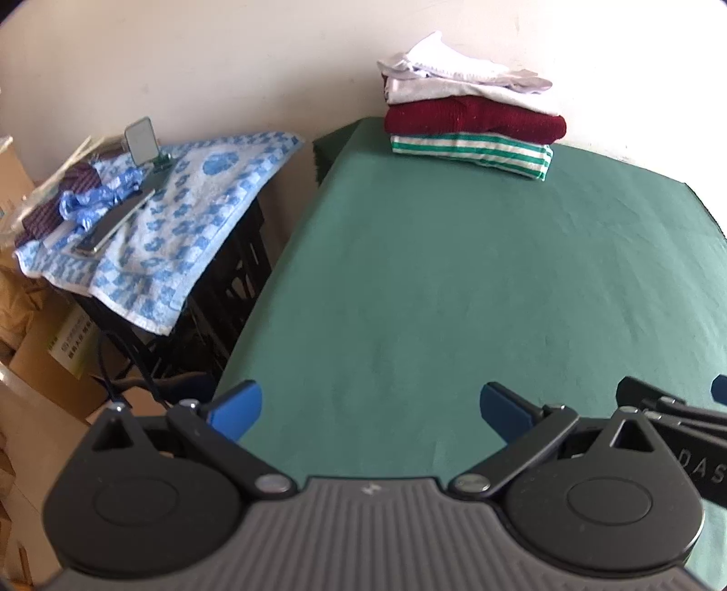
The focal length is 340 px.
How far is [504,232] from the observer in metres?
0.38

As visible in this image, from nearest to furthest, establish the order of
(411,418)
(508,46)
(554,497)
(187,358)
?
(554,497) → (411,418) → (508,46) → (187,358)

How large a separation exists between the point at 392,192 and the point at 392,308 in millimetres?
193

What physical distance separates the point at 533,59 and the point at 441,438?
67.1cm

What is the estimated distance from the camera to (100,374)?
0.90 m

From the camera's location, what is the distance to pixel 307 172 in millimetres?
750

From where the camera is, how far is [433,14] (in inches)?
17.84

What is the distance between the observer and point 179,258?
364mm

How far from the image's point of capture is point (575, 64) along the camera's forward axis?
0.46 metres

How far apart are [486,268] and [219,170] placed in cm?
45.5

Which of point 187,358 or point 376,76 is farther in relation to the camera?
point 187,358

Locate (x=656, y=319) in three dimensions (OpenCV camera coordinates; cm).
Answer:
(32.6, 2.1, 29.4)

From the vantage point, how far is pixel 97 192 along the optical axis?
474 millimetres

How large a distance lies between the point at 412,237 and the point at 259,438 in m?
0.26

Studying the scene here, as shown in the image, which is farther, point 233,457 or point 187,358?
point 187,358

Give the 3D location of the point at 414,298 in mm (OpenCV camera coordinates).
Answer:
(36, -3, 313)

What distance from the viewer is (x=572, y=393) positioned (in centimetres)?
24.6

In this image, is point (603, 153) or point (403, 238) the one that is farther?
point (603, 153)

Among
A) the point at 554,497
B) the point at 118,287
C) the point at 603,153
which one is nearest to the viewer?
the point at 554,497

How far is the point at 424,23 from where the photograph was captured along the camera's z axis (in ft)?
1.54

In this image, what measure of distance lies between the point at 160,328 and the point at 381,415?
0.27 metres

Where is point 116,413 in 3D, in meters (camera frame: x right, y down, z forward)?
(-0.077, 0.033, 0.076)
